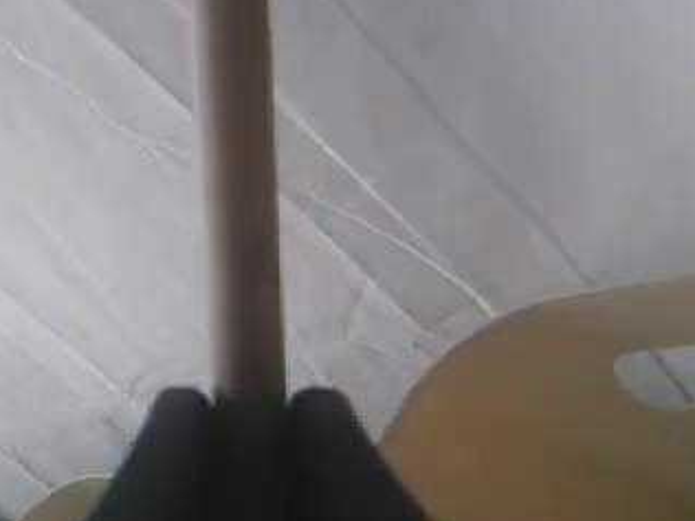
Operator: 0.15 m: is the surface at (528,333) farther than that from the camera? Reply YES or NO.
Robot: YES
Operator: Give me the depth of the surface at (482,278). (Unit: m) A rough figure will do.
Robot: I'd estimate 0.47 m.
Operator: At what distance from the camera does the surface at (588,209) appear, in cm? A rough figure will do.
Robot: It's roughly 41 cm from the lens.
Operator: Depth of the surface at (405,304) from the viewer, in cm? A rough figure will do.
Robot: About 51 cm from the camera.
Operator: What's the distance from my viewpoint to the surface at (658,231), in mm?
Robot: Somewhere near 400 mm.
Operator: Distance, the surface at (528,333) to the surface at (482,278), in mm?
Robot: Just about 132 mm.
